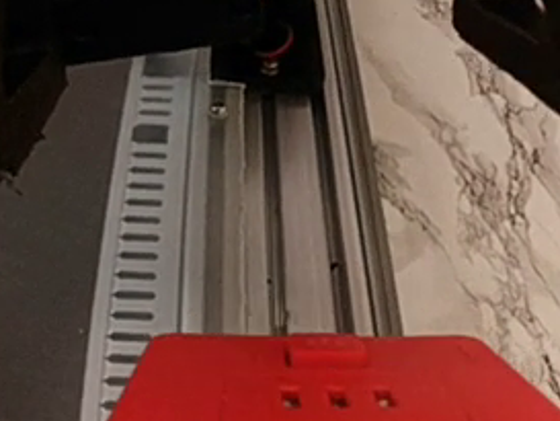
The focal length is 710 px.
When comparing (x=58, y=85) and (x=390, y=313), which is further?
(x=390, y=313)

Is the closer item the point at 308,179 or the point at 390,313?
the point at 390,313

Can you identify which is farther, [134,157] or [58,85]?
[134,157]

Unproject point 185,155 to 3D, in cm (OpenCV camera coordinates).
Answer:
(-5.1, -2.9, 37.8)

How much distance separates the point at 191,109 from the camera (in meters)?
0.401

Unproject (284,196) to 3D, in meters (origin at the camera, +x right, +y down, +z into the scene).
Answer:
(0.002, -0.008, 0.370)

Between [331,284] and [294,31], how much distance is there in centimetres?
18.6

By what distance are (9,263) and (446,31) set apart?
342 millimetres

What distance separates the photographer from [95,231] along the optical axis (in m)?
0.339

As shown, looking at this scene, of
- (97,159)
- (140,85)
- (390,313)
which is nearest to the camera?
(390,313)

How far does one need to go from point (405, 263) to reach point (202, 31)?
21.1cm

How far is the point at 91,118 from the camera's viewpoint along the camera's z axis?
388 millimetres

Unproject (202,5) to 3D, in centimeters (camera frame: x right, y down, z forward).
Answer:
(-1.9, -5.0, 16.8)

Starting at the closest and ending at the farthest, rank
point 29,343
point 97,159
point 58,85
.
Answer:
1. point 58,85
2. point 29,343
3. point 97,159

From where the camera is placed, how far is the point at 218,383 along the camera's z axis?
98mm

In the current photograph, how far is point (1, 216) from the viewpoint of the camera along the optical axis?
335 mm

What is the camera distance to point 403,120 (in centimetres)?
42.3

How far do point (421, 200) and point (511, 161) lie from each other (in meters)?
0.074

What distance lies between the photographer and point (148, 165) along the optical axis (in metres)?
0.371

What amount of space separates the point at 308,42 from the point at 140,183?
15.6 centimetres

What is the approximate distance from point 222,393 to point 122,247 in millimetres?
251

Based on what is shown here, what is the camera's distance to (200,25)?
171mm

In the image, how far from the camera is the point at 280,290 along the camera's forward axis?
33.3cm
